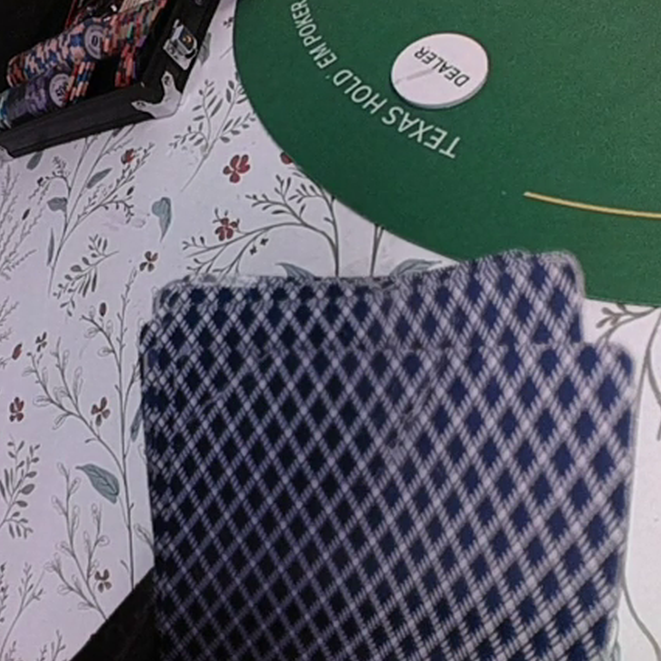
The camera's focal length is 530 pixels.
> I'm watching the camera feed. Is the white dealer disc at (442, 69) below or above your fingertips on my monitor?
above
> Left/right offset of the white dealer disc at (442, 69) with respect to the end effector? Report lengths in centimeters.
right: 6.2 cm
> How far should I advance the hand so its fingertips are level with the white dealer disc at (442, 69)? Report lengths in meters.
about 0.195 m
